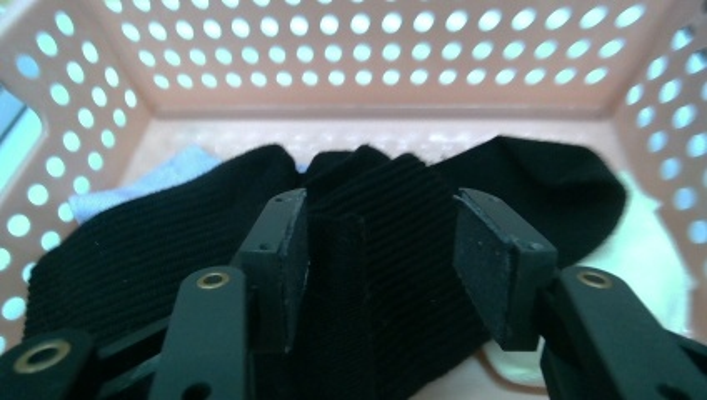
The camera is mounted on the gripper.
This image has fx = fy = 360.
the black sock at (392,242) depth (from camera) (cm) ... 14
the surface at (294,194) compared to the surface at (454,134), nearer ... surface at (294,194)
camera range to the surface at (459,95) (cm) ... 20
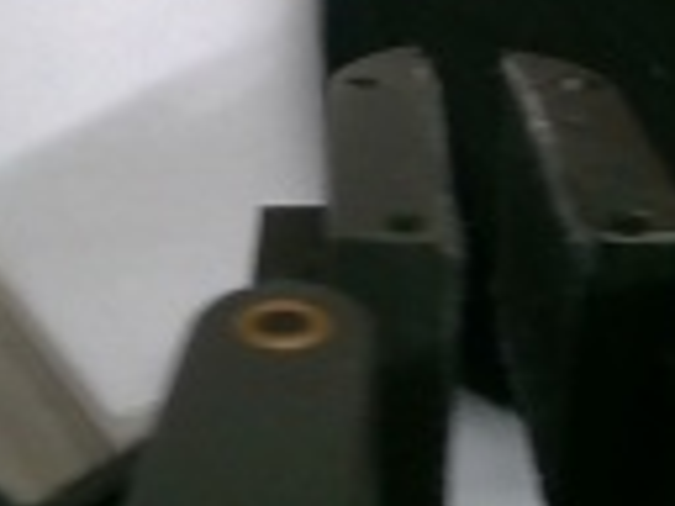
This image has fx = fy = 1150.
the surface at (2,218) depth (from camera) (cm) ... 11
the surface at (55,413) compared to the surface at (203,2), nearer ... surface at (55,413)
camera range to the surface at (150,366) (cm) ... 11
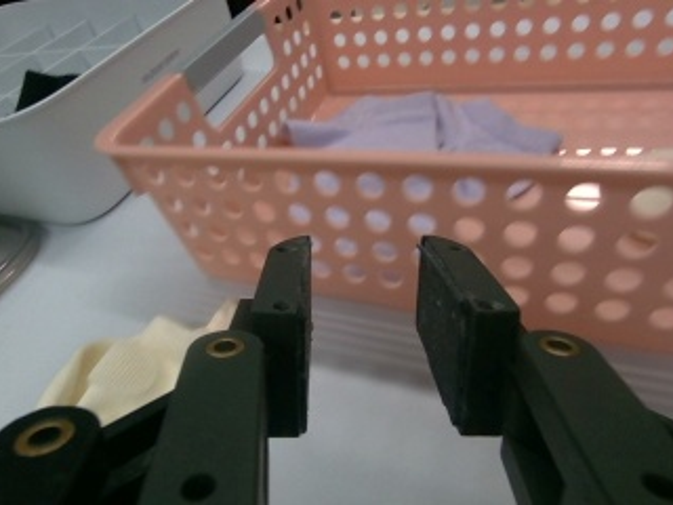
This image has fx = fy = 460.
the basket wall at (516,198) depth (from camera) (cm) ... 13
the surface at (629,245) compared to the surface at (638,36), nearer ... surface at (629,245)
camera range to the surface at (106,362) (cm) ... 19
